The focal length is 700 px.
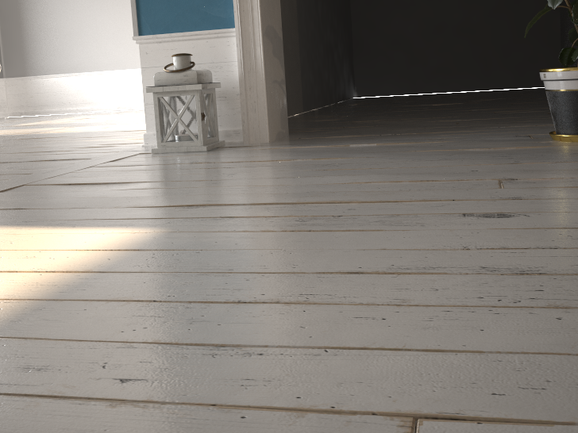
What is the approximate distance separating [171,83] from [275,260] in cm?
225

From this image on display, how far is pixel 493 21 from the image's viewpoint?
28.9 ft

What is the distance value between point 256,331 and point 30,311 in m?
0.38

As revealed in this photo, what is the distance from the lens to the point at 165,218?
1.75m

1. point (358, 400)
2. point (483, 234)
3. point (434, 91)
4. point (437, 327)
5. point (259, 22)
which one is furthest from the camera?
point (434, 91)

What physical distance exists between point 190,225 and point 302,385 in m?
0.92

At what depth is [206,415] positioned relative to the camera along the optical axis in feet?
2.34

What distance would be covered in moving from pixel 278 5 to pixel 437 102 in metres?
3.21

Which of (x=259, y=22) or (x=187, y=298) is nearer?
(x=187, y=298)

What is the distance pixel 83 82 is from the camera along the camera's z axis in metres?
10.3

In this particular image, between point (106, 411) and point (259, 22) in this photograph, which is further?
point (259, 22)

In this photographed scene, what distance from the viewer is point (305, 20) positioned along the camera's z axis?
21.2 feet

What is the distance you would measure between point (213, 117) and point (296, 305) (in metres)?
2.61

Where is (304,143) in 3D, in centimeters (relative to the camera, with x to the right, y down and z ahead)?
(8, -36, 344)

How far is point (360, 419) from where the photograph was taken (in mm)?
685

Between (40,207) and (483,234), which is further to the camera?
(40,207)

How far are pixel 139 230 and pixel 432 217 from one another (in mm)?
662

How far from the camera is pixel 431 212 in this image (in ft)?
5.25

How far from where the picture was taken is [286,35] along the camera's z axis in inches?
227

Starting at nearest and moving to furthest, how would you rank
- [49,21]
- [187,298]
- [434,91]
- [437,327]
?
[437,327], [187,298], [434,91], [49,21]

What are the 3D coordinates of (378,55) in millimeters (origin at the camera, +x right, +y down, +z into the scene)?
(1196, -2158, 9238)

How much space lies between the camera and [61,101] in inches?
412

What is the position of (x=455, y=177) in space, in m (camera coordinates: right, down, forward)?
(0.49, -0.12, 2.07)
